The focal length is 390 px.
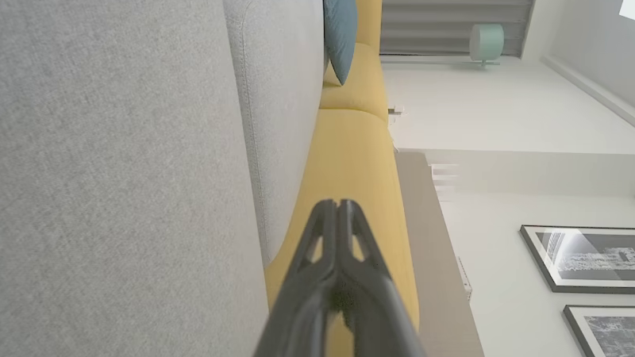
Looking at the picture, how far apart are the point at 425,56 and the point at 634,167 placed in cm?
209.3

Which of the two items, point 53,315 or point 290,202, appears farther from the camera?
point 290,202

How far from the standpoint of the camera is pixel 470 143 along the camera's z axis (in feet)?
6.932

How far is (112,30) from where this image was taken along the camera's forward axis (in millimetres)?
200

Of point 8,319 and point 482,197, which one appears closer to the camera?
point 8,319

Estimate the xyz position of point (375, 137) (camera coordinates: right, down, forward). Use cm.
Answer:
(23.1, -16.2, 152.5)

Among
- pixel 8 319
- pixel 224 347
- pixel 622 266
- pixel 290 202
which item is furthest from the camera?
pixel 622 266

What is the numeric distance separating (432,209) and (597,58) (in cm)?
239.5

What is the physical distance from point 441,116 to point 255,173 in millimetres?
2010

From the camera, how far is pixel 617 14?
2.702 m

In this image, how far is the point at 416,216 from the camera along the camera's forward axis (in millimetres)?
1602

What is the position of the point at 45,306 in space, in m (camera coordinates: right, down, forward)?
(-0.114, 0.054, 0.164)

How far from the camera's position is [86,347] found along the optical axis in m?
0.188

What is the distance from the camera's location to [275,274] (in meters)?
0.860

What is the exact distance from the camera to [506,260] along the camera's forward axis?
172.8 centimetres

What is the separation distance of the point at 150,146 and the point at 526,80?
3436 mm

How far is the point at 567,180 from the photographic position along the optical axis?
83.22 inches

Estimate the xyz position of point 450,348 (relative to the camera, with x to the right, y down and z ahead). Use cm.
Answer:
(37.6, 48.2, 107.4)

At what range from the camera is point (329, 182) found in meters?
1.223

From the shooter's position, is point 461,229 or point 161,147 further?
point 461,229

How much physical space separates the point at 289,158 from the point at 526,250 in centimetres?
147.0

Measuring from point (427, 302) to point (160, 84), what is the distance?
1163mm

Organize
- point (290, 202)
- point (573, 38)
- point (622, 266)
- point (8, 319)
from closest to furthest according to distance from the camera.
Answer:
point (8, 319) < point (290, 202) < point (622, 266) < point (573, 38)
